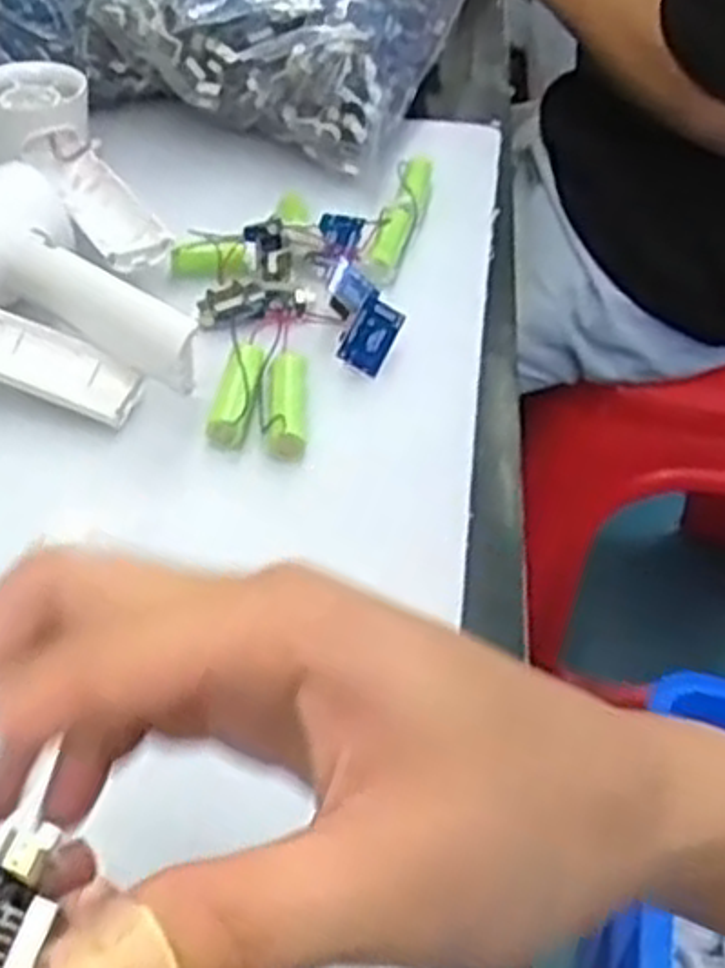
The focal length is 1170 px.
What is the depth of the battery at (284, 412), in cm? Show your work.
Edges: (284, 349), (284, 461)
Real size ≈ 4.3 cm
Size in pixels = 461 - 349 = 112 px
Depth = focal length · real size / size in pixels = 1170 · 4.3 / 112 = 44.9 cm
